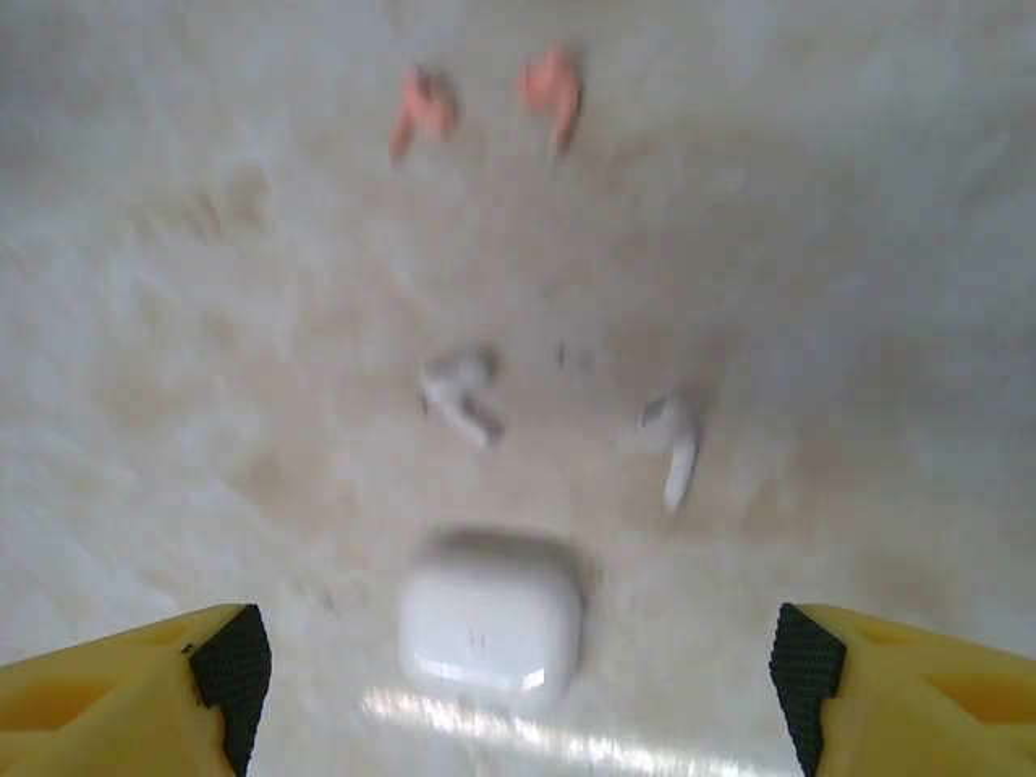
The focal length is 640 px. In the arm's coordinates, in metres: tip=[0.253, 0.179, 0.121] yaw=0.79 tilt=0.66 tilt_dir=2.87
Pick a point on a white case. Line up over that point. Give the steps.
White case: pixel (491, 624)
Where the gripper would land: (646, 548)
Gap right in the image: about -0.046 m
Gap up in the image: about -0.023 m
Image right, in the arm's axes = (cos(yaw), sin(yaw)) = (cos(0.79), sin(0.79)) = (0.704, 0.710)
Image up, in the arm's axes = (-sin(yaw), cos(yaw)) = (-0.710, 0.704)
Move = gap right * image right + gap up * image up = -0.046 * (0.704, 0.710) + (-0.023) * (-0.710, 0.704) = (-0.016, -0.049) m
Goal = tip + move = (0.253, 0.179) + (-0.016, -0.049) = (0.237, 0.130) m
Distance to move = sqrt((-0.016)^2 + (-0.049)^2) = 0.052 m
Lined up to begin with (within 0.02 m)? 0.052 >= 0.02, so no
